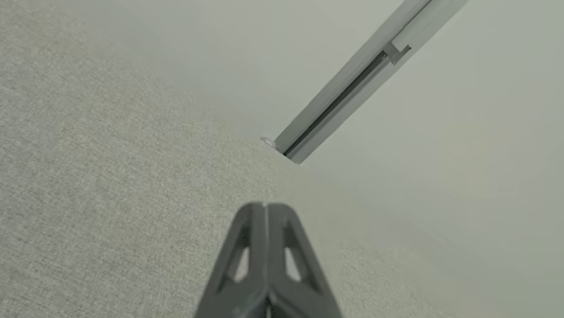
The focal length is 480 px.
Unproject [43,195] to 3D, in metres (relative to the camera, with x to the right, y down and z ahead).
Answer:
(-0.118, 0.018, 0.235)

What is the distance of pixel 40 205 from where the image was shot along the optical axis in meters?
0.23

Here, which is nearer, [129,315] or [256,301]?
[256,301]

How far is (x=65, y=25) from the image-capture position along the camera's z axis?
0.39m

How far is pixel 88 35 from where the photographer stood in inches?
15.77

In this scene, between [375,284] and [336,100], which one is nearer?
[375,284]

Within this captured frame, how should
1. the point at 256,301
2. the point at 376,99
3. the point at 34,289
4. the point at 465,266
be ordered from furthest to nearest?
1. the point at 465,266
2. the point at 376,99
3. the point at 34,289
4. the point at 256,301

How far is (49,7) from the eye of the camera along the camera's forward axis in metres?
0.39

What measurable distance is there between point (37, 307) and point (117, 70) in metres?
0.24

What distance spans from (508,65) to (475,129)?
114 millimetres

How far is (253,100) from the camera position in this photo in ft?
2.61

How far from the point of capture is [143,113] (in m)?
0.36

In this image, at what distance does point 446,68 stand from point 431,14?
0.291 feet

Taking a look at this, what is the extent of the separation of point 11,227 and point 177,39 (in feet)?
1.90

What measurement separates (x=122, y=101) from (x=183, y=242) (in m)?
0.13

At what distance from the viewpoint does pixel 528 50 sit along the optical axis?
741 millimetres

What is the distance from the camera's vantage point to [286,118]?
0.81 m

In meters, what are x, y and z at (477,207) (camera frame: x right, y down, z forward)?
(0.357, 0.089, 0.877)

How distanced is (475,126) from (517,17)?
7.09 inches

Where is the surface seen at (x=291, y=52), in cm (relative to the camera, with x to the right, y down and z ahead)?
(1.5, -16.4, 75.7)

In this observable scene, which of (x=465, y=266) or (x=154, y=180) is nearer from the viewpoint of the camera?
(x=154, y=180)

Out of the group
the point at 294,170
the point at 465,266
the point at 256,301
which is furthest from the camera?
the point at 465,266

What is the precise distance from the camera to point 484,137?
2.663 feet
